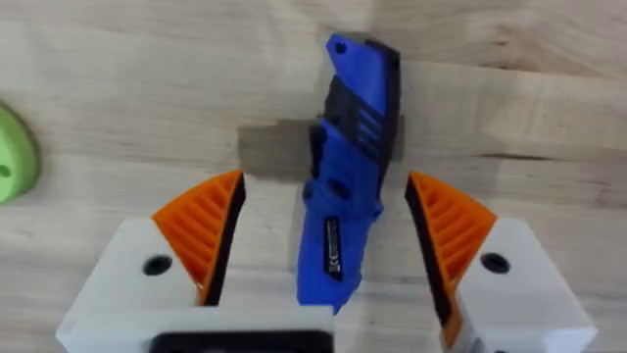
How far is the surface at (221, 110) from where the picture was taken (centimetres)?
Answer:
Approx. 25.2 cm
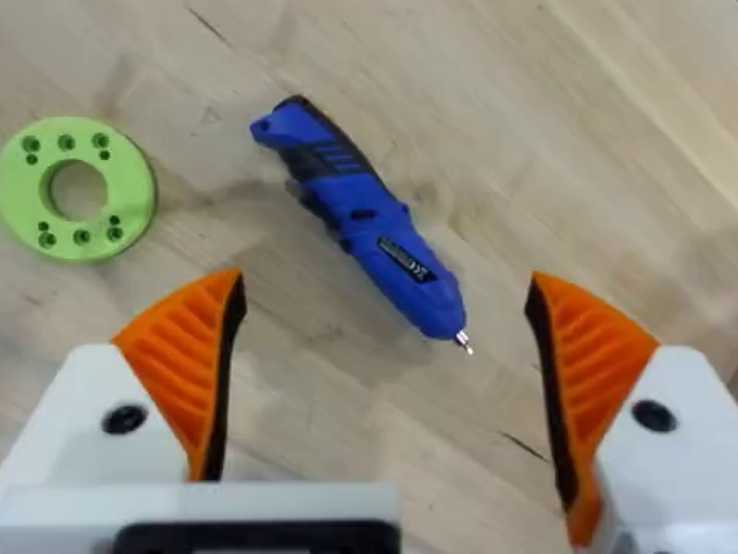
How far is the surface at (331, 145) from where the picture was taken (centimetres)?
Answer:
Approx. 34.8 cm
